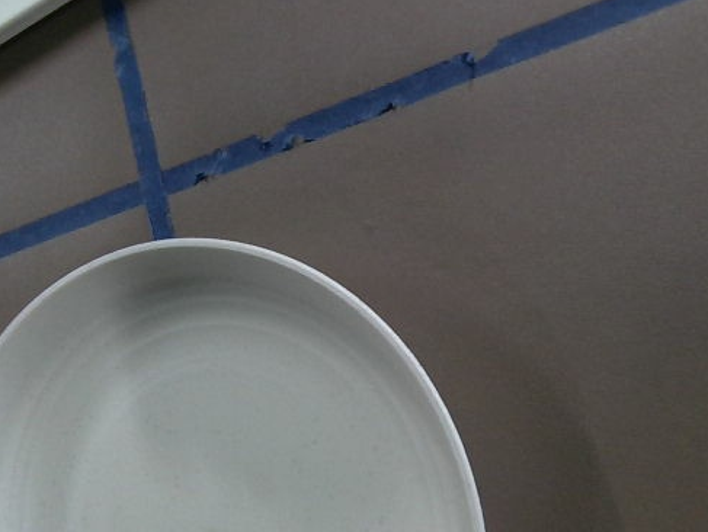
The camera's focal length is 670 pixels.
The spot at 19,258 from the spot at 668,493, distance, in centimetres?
25.3 cm
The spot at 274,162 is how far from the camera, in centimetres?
24.4 cm
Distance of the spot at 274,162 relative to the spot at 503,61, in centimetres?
8.7 cm
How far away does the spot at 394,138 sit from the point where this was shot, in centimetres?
22.9 cm
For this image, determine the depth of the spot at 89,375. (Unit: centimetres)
25.4 cm
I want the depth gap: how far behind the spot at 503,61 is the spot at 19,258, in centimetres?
6.1 cm
